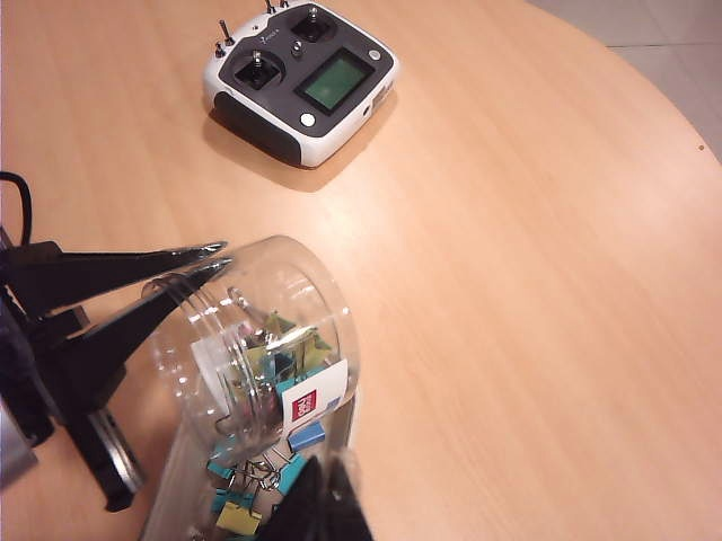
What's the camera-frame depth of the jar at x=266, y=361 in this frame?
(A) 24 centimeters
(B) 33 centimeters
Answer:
A
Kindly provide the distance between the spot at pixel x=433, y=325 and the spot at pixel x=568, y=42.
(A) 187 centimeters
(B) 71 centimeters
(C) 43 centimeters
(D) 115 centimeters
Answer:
C
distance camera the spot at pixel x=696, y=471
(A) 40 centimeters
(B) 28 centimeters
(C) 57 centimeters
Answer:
A
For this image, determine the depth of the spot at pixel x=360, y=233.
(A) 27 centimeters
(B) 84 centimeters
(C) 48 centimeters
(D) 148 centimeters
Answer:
C
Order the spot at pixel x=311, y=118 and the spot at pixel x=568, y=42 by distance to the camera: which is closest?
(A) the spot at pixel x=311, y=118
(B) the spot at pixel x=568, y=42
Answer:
A
